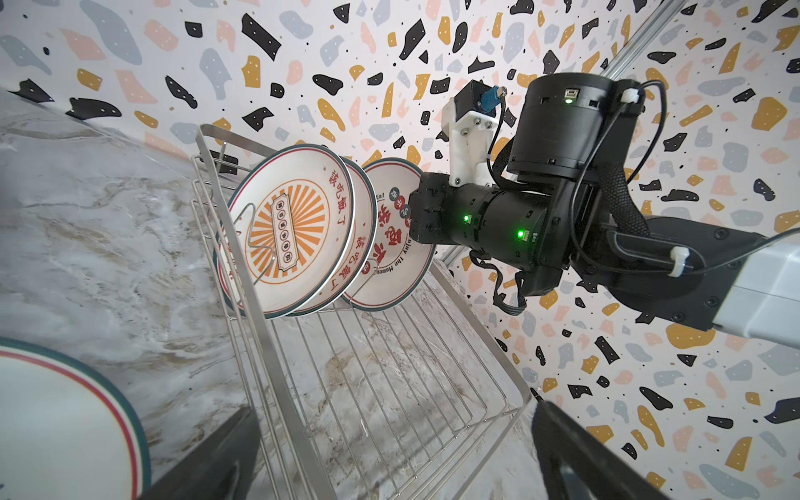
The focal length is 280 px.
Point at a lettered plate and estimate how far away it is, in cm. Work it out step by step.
Location: (390, 259)
Opposite edges: (384, 308), (405, 159)
Apparent size = √((405 - 384)² + (308 - 159)²) = 150 px
True size ≈ 18.9 cm
Depth = focal length × true size / apparent size = 280 × 18.9 / 150 = 35.3 cm
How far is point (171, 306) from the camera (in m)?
0.27
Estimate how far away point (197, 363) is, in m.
0.25
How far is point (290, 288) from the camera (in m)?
0.27
